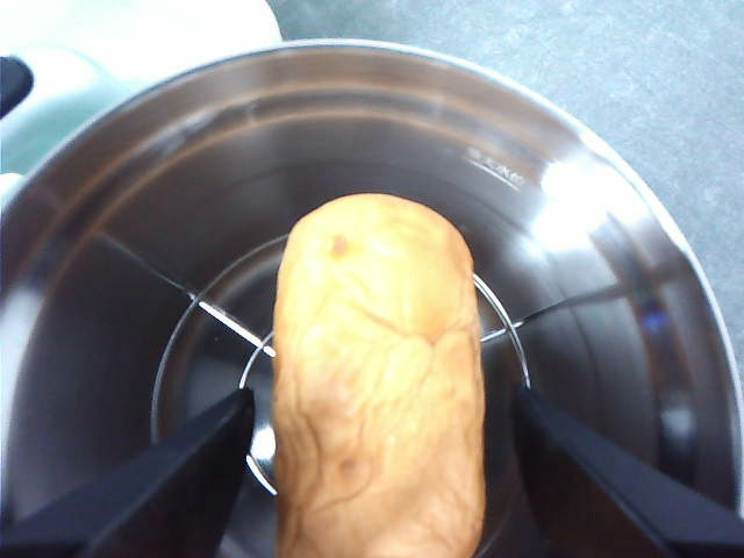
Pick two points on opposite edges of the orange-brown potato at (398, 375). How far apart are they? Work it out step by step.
Real span ≈ 4.4 cm
Edge pixels: (274, 375), (483, 375)
Span in pixels = 483 - 274 = 209 px
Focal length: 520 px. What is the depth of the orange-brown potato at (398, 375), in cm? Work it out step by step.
Distance = focal length × real span / span in pixels = 520 × 4.4 / 209 = 10.9 cm
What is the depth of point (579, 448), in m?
0.091
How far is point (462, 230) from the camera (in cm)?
13.6
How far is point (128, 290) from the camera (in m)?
0.128
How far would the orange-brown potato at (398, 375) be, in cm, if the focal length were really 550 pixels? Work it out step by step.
Distance = focal length × real span / span in pixels = 550 × 4.4 / 209 = 11.6 cm
